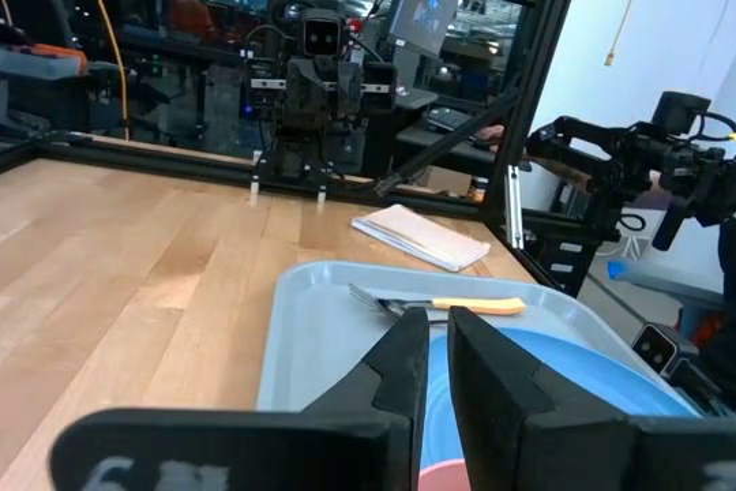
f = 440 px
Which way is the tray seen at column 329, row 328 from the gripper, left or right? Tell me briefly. The tray? left.
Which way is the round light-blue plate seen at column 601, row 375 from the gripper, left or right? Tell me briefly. The round light-blue plate? right.
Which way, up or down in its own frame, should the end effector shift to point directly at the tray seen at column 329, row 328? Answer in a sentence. It's down.
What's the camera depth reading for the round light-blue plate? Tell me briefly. Approximately 410 millimeters.
